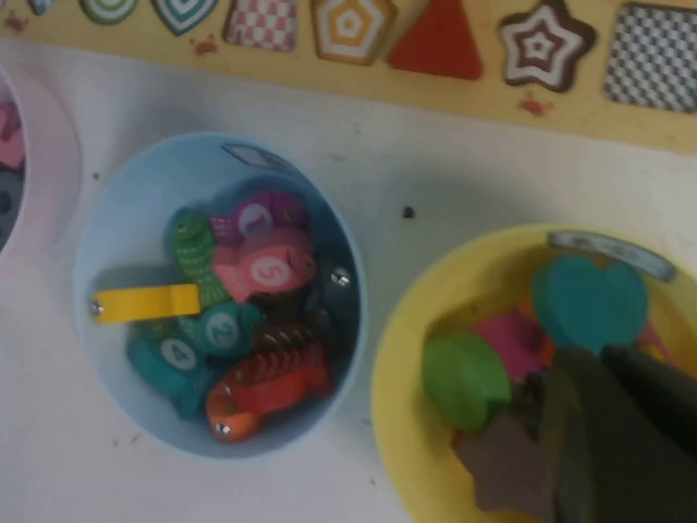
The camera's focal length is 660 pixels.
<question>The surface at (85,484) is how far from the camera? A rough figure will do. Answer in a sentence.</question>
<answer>Along the camera's viewing axis, the surface at (85,484) is 337 millimeters out.</answer>
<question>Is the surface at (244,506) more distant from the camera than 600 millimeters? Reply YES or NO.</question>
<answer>NO</answer>
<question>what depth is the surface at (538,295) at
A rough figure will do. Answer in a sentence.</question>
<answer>The distance from the camera to the surface at (538,295) comes out to 229 millimeters.</answer>
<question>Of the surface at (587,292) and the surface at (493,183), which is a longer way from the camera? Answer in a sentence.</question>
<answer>Comparing how far the surface at (587,292) and the surface at (493,183) are from the camera, the farther is the surface at (493,183).</answer>
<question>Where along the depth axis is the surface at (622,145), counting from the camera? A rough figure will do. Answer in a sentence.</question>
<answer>The distance between the lens and the surface at (622,145) is 246 millimeters.</answer>
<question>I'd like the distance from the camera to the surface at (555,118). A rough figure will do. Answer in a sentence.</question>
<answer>The estimated depth of the surface at (555,118) from the camera is 252 millimeters.</answer>
